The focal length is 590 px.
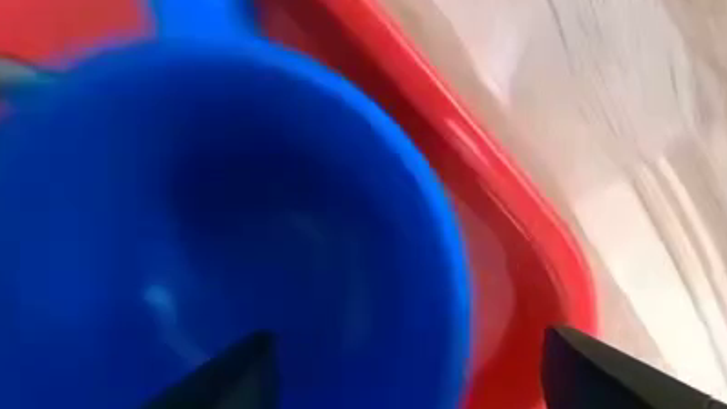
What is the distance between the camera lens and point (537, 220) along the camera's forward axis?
6.63 inches

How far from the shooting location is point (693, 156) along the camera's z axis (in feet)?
0.531

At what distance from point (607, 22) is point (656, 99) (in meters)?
0.024

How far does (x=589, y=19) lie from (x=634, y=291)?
0.084m

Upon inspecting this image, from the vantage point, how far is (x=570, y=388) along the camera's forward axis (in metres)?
0.090

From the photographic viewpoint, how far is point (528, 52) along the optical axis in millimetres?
155

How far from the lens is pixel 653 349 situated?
193 mm

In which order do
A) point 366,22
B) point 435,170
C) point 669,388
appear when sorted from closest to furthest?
point 669,388
point 366,22
point 435,170

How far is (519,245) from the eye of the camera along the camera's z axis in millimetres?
176

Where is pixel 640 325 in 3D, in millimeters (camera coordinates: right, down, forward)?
(88, 39, 189)

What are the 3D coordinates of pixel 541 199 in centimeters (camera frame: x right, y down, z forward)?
(5.0, -0.1, 17.0)

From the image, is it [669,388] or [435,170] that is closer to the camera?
[669,388]

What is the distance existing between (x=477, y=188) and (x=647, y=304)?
0.069 meters

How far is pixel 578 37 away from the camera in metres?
0.152

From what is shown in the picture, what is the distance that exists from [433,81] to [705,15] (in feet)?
0.215

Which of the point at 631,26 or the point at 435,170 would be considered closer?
the point at 631,26

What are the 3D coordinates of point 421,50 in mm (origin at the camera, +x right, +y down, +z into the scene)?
(15, -40, 158)

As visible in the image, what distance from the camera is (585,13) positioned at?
0.149m

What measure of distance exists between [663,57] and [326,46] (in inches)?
3.32

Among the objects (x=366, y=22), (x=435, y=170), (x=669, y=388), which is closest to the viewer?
(x=669, y=388)

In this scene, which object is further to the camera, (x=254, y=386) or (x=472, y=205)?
(x=472, y=205)

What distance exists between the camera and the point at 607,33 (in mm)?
151

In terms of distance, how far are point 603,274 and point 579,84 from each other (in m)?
0.061
